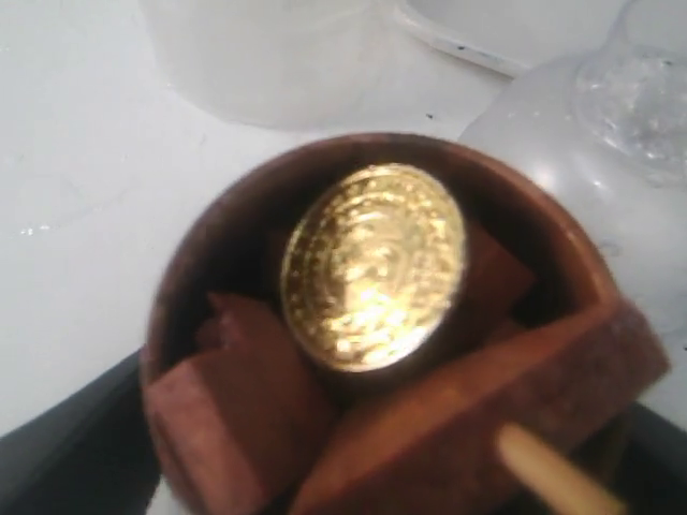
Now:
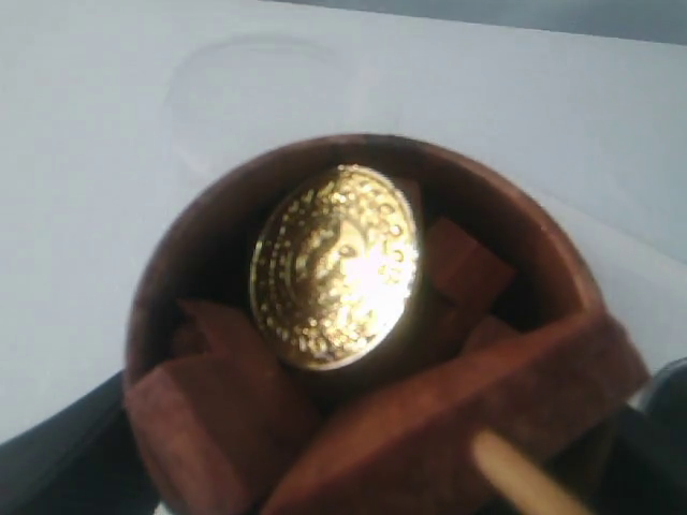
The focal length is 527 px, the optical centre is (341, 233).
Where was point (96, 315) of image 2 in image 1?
[26, 101]
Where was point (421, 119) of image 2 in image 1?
out of view
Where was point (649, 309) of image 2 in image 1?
out of view
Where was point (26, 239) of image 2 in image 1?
out of view
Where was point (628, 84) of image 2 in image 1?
out of view
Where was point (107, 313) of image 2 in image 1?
[44, 97]
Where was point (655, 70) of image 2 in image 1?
out of view
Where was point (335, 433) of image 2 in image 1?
on the gripper
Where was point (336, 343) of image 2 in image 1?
moved
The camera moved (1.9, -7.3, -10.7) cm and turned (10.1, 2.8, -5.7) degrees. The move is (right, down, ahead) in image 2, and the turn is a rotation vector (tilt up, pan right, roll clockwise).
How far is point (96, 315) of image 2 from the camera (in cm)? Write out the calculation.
Match in image 1: (26, 101)
Lens distortion: small
Without the rotation = (26, 101) rotated by (-10.1, -2.8, 5.7) degrees = (12, 162)
Parallax in y = 162 - 315 = -153 px
Pixels from centre = 162 - 233 = -71 px
Depth = (focal length × move down - pixels from centre × move ahead) / parallax = (527 × (-7.3) - (-71) × (-10.7)) / (-153) = (-3847.1 - 759.7) / (-153) = -4606.8 / (-153) = 30.1 cm
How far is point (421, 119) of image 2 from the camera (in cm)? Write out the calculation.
Match in image 1: out of view, so can't triangulate
Depth by eye ≈ 48.9 cm
